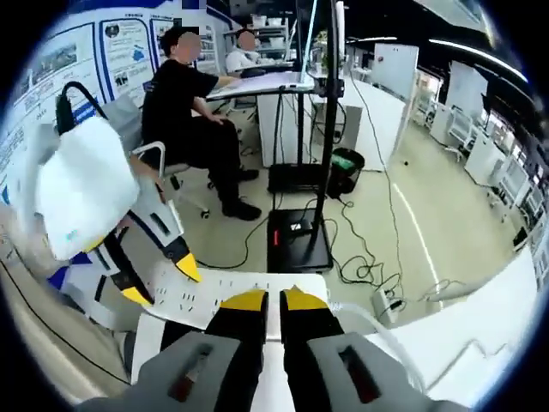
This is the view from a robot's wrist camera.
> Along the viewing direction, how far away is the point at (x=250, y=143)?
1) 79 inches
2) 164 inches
1)
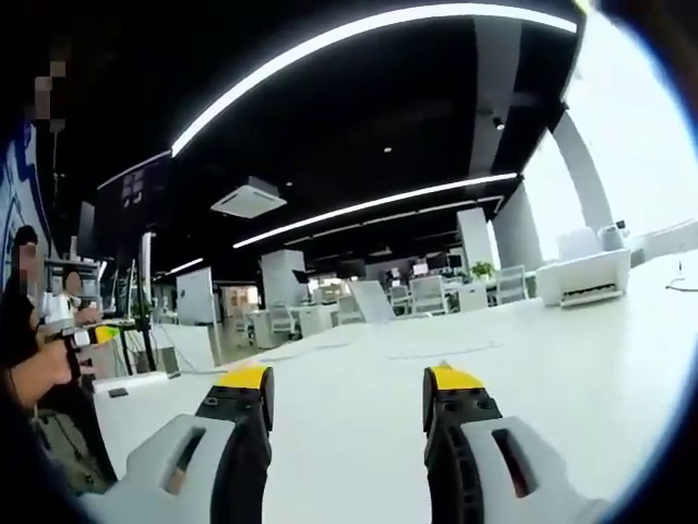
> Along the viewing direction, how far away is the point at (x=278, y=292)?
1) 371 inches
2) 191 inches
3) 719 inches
2)
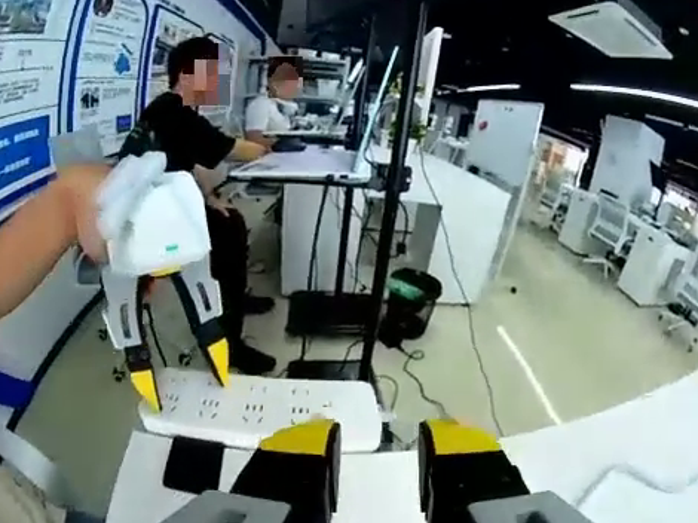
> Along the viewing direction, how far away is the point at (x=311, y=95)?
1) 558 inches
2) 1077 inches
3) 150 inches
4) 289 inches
3)
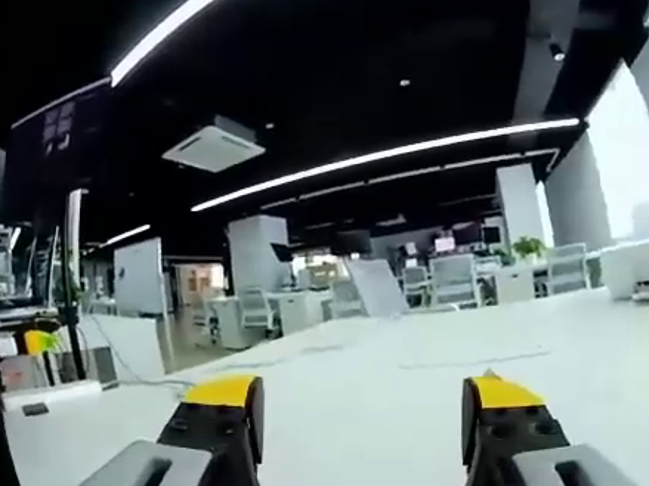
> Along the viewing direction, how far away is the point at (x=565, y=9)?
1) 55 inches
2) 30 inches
1)
